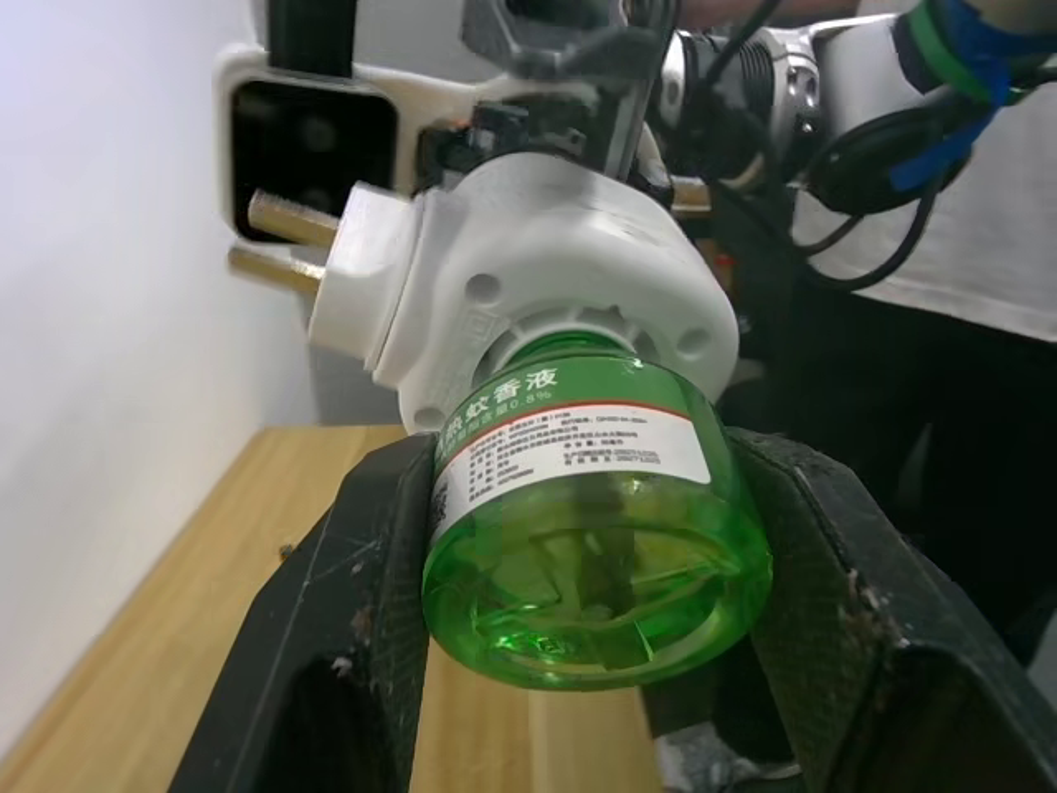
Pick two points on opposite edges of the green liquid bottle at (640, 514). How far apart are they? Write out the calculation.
Actual span ≈ 3.6 cm
Edge pixels: (433, 506), (756, 519)
Apparent span = sqrt((756 - 433)^2 + (519 - 506)^2) = 323 px
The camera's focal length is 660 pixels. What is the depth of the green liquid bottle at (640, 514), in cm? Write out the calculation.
Distance from the camera = focal length * actual span / apparent span = 660 * 3.6 / 323 = 7.4 cm
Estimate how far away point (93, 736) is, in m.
0.307
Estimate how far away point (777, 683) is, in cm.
7.6
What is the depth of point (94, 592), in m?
0.367
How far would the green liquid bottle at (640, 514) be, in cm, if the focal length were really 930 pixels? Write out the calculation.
Distance from the camera = focal length * actual span / apparent span = 930 * 3.6 / 323 = 10.4 cm
